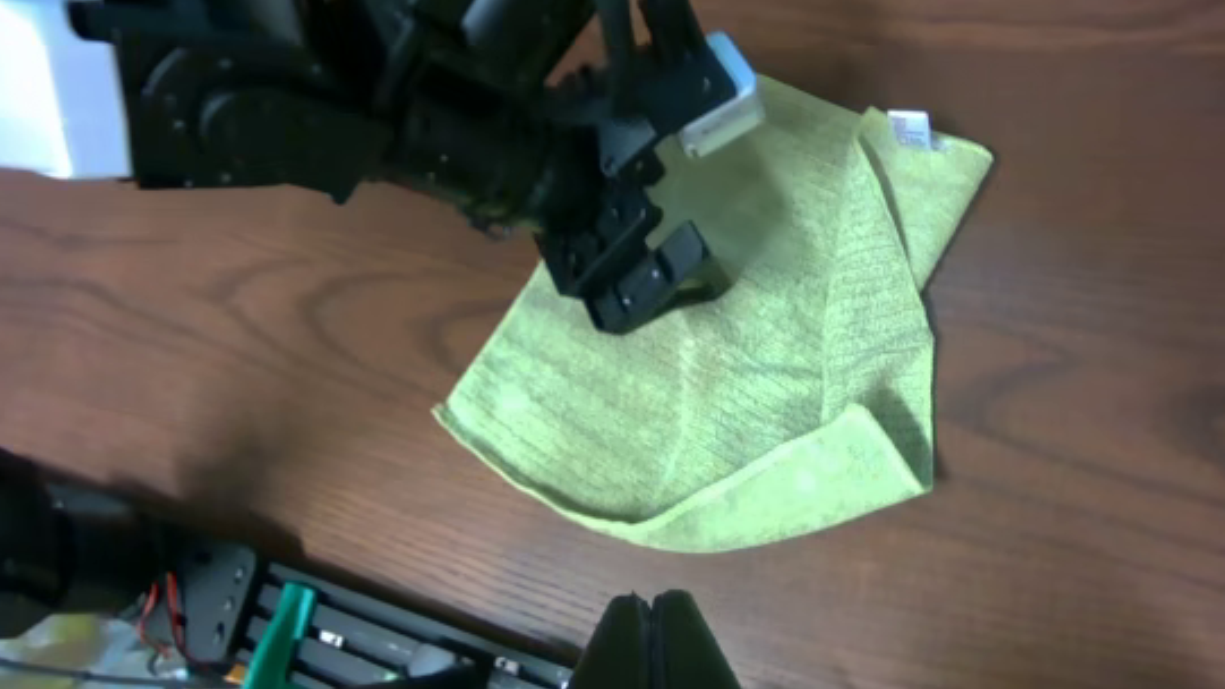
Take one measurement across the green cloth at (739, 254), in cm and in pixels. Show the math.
Physical span ~ 28.8 cm
Edges: (654, 546), (789, 87)
Span in the image = sqrt((789 - 654)**2 + (546 - 87)**2) = 478 px
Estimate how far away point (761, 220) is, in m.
0.44
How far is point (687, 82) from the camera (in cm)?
31.8
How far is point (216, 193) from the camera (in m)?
0.61
